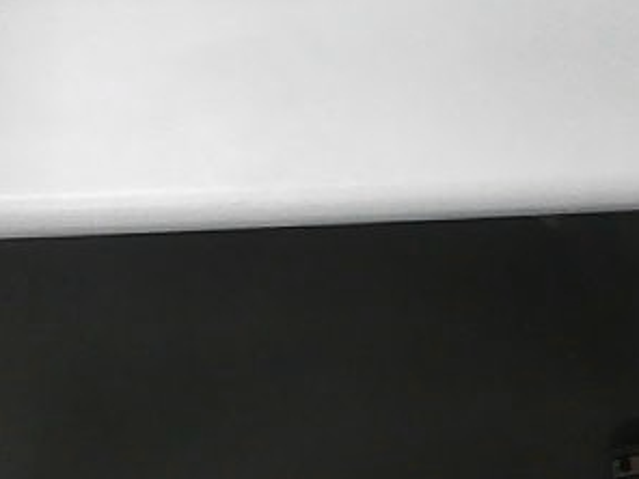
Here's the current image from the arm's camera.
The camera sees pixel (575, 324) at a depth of 112 centimetres.
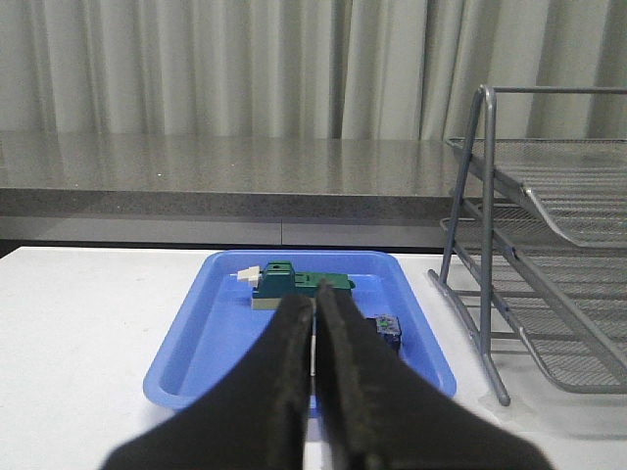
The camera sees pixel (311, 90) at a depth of 129 centimetres.
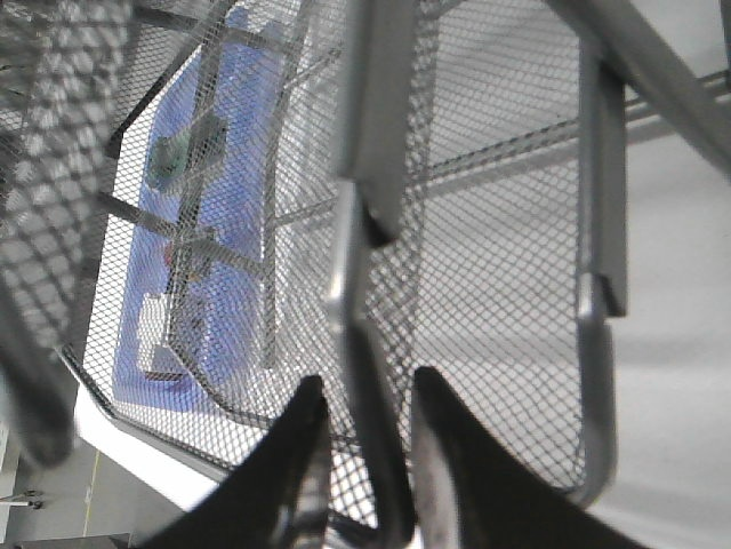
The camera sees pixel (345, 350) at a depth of 8 centimetres.
